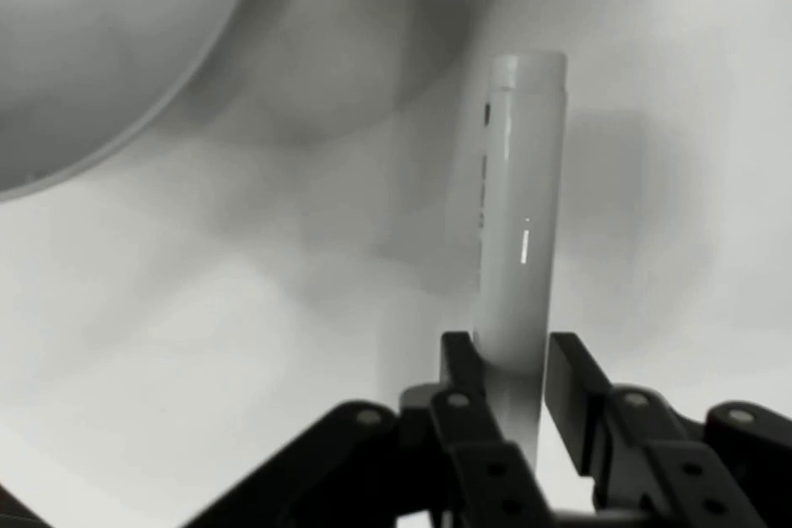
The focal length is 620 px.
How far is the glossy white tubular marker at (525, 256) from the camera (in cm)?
14.6
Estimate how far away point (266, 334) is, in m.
0.222
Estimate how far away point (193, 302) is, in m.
0.216
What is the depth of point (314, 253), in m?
0.208
